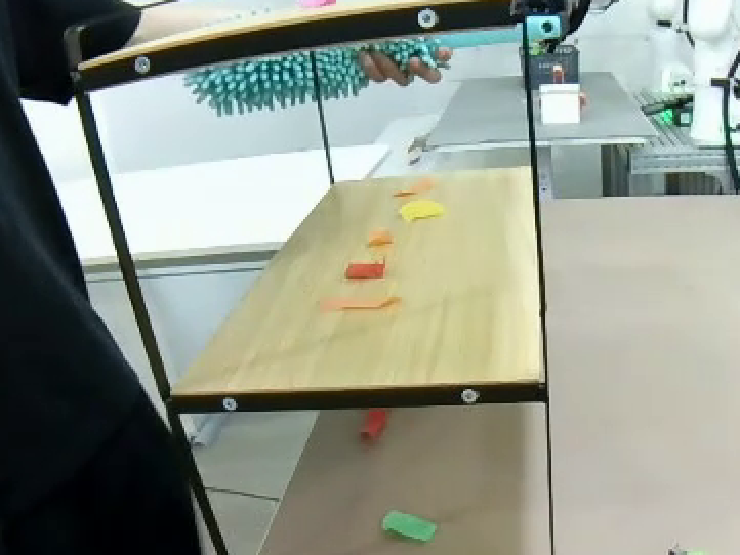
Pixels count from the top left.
Need the farther of the point at (x=656, y=267) and the point at (x=476, y=484) from the camera. Answer in a sentence. Answer: Checking the point at (x=656, y=267) against the point at (x=476, y=484), the farther from the camera turns out to be the point at (x=656, y=267).
What distance separates the point at (x=220, y=410) from the camera, in cm? Answer in a sentence. Answer: In this image, the depth of the point at (x=220, y=410) is roughly 38.6 cm.
Quick one: depth of the point at (x=35, y=367), in cm? Answer in a sentence. Answer: Looking through the camera, the point at (x=35, y=367) is about 58.0 cm away.
Along the optical axis, what's the offset from the point at (x=384, y=308) to the point at (x=7, y=146), in cm? Answer in a sentence. Answer: The point at (x=7, y=146) is more remote from the camera than the point at (x=384, y=308) by 13.9 cm.
distance from camera to the point at (x=349, y=338), in cm? Answer in a sentence. Answer: In camera coordinates, the point at (x=349, y=338) has a depth of 41.9 cm.
